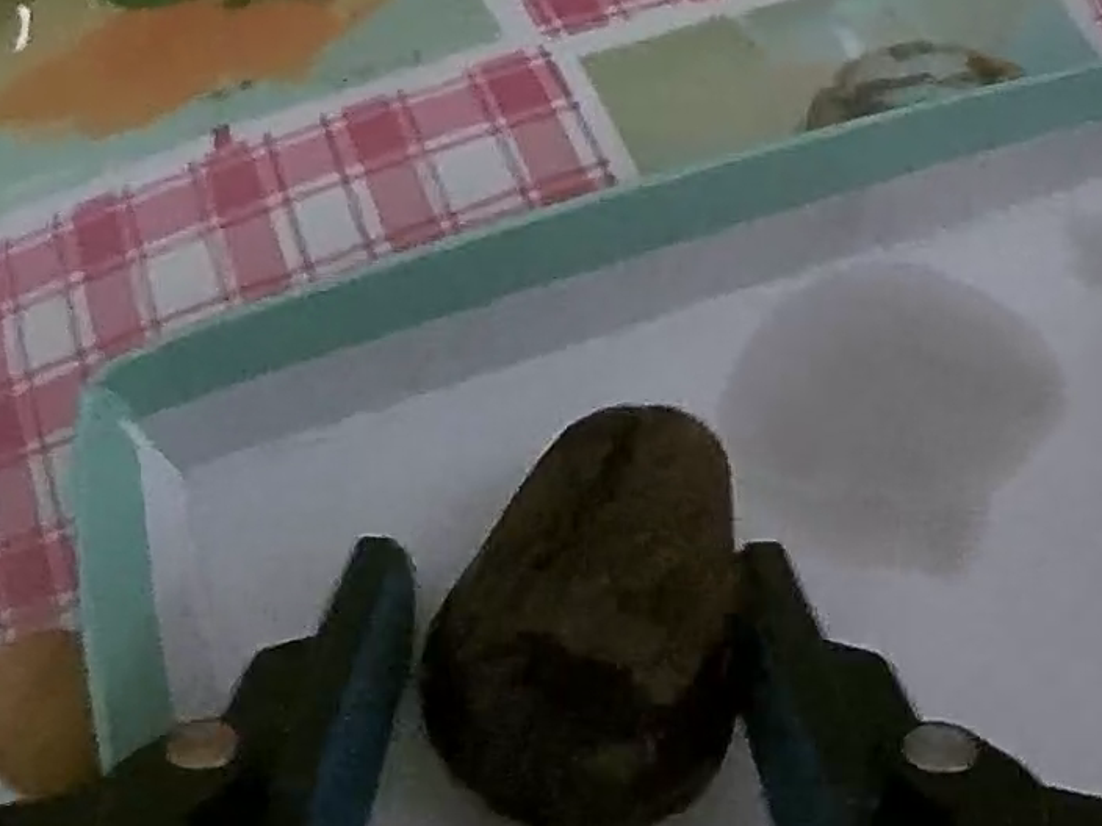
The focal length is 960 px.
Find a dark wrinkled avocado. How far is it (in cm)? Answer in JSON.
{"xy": [586, 629], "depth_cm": 9.6}
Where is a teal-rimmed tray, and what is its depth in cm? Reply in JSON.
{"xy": [857, 168], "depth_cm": 14.4}
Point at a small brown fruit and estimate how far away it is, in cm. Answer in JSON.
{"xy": [30, 707], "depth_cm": 10.2}
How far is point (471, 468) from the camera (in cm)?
13.9
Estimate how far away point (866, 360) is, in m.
0.149
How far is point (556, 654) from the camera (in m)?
0.095
